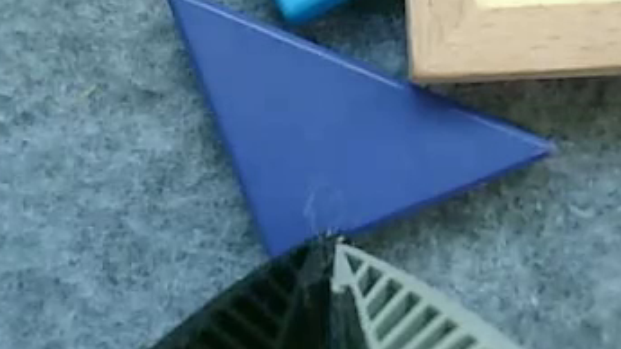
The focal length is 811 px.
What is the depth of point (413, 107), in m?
0.123
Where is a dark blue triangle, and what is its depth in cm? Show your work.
Location: (331, 131)
Endpoints: (284, 253), (363, 63)
Size in pixels = √((363 − 284)² + (253 − 63)²) = 206 px
Real size ≈ 3.1 cm
Distance from the camera = focal length × real size ÷ size in pixels = 811 × 3.1 ÷ 206 = 12.2 cm
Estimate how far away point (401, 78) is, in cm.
13.4
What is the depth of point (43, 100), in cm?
13.6
